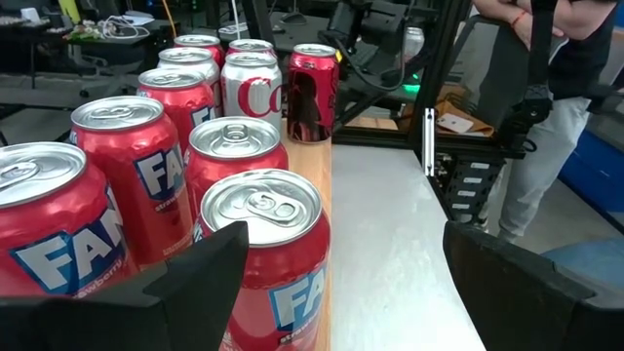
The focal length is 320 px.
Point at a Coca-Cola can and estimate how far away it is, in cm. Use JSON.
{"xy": [250, 73], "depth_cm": 32.3}
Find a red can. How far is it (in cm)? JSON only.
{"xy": [313, 67], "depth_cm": 37.9}
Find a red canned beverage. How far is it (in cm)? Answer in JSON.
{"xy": [65, 257], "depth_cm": 14.9}
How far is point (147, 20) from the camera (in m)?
2.390
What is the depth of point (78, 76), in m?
3.453
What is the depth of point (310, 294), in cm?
14.7
